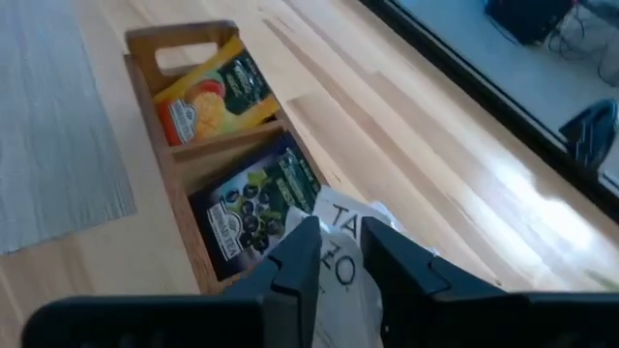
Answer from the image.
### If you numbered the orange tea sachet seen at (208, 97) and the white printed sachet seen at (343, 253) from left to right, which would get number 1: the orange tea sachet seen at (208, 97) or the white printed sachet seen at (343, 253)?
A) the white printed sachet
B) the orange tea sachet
B

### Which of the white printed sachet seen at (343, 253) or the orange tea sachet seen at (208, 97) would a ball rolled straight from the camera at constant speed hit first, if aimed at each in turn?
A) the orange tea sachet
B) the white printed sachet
B

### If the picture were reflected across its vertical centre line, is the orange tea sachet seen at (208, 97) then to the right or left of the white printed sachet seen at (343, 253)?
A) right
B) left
A

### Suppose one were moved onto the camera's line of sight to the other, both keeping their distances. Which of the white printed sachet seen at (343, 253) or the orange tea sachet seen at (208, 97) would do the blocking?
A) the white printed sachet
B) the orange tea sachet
A

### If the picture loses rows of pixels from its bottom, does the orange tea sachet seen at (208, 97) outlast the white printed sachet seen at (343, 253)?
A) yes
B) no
A

